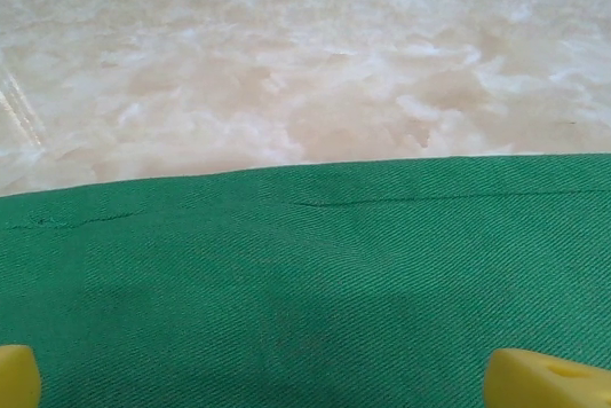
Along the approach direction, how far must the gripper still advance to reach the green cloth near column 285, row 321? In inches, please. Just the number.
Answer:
2.2
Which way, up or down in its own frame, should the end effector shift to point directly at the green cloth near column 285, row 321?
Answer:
down
